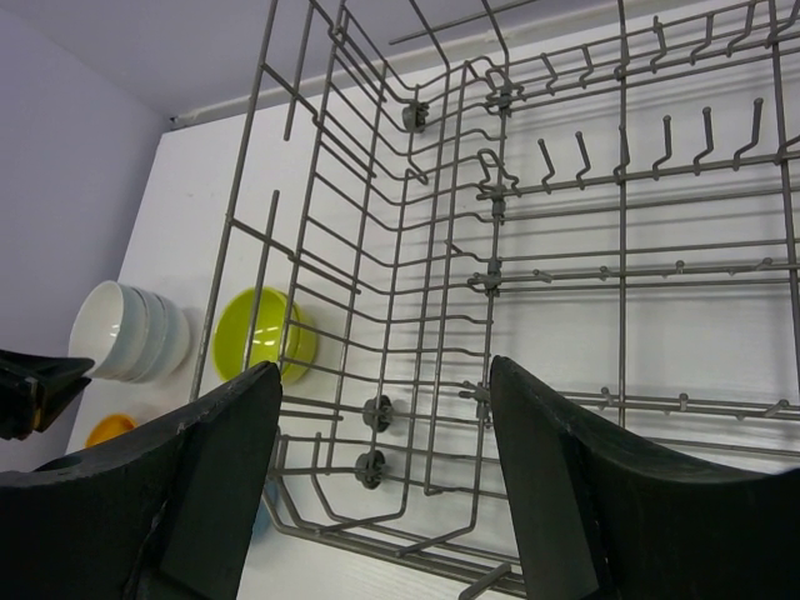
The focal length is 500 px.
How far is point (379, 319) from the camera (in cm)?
52.8
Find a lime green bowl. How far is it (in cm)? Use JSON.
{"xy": [231, 328], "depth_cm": 55.7}
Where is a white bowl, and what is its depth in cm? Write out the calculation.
Location: (98, 336)
Endpoints: (93, 377), (126, 286)
Size in the image = sqrt((126 - 93)^2 + (377 - 286)^2) = 97 px
Actual size: about 11.0 cm
Depth = focal length * actual size / size in the image = 500 * 11.0 / 97 = 56.7 cm
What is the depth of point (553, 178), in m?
0.462
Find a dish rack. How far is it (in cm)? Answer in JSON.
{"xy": [529, 200], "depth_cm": 46.7}
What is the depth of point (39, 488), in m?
0.052
